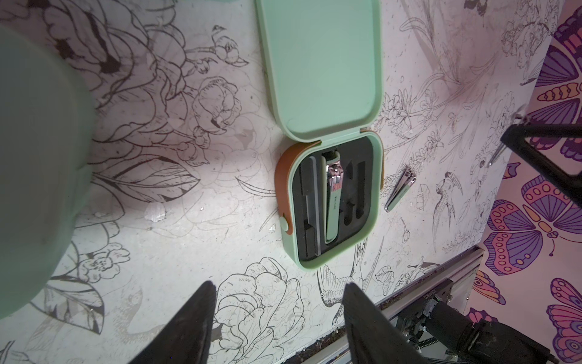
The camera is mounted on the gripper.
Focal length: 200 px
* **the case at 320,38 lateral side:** right
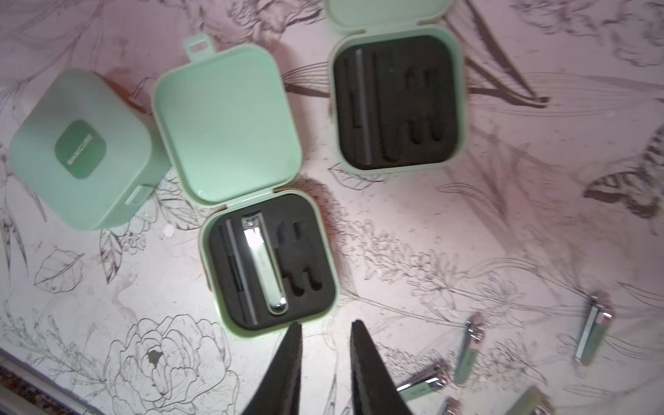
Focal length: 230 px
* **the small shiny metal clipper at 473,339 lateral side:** right
